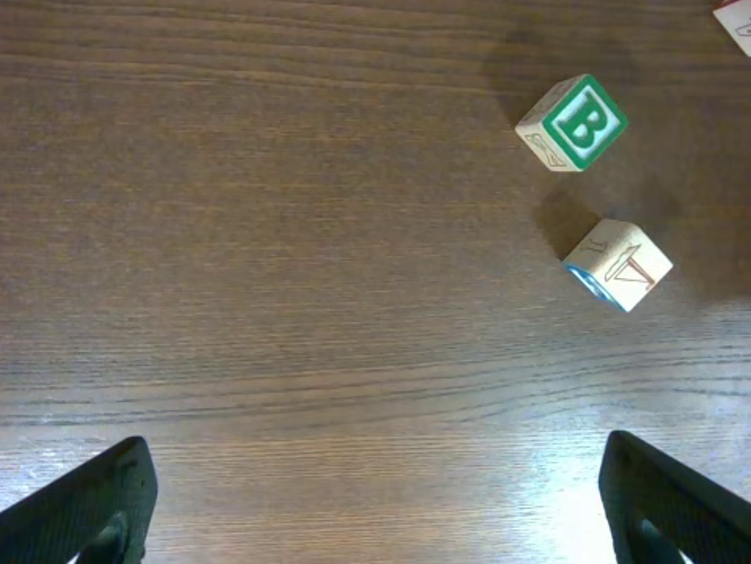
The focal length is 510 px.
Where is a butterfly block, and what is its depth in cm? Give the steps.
Pixel: (619, 264)
Endpoints: (588, 234), (648, 291)
Span in pixels = √((648 - 588)² + (291 - 234)²) = 83 px
Real span ≈ 4.0 cm
Distance = focal length · real span / span in pixels = 510 · 4.0 / 83 = 24.6 cm
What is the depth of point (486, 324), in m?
0.27
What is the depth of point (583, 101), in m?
0.22
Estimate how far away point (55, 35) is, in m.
0.22
